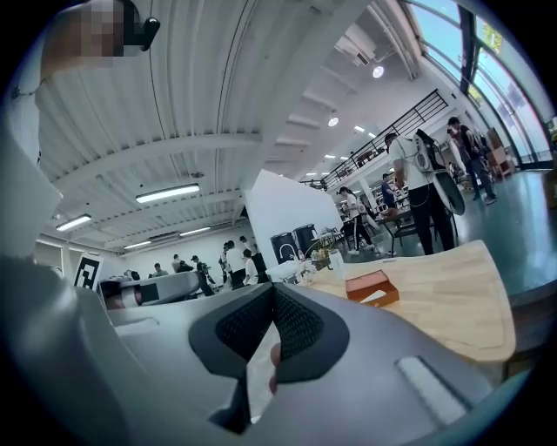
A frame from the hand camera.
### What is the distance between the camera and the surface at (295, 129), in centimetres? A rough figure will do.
It's about 609 centimetres away.

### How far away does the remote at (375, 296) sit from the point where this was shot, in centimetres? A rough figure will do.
Roughly 49 centimetres from the viewpoint.

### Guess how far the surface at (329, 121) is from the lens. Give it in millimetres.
Somewhere near 4711 millimetres.

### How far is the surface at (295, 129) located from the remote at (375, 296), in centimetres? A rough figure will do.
Around 758 centimetres, point to point.

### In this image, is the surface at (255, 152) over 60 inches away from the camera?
yep

